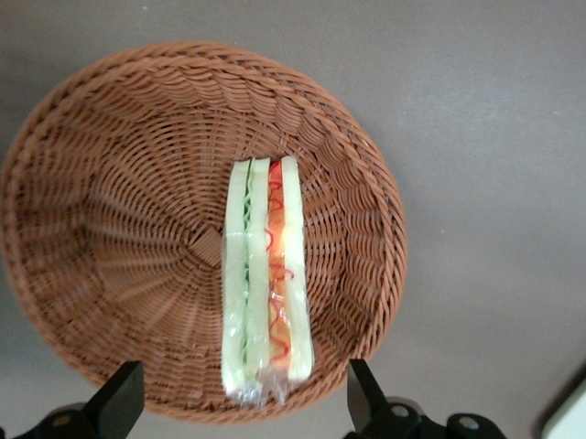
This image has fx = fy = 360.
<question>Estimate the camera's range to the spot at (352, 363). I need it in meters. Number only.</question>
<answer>0.142</answer>
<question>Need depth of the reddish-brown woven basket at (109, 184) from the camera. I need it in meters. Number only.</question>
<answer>0.267</answer>
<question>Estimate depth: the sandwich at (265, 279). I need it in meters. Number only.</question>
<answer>0.200</answer>
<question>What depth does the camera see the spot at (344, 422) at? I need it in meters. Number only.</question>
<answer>0.347</answer>
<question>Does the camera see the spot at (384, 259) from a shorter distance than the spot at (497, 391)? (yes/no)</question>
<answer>Yes</answer>
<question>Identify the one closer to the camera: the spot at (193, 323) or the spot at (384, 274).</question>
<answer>spot at (384, 274)</answer>
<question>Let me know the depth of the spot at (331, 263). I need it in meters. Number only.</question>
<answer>0.280</answer>
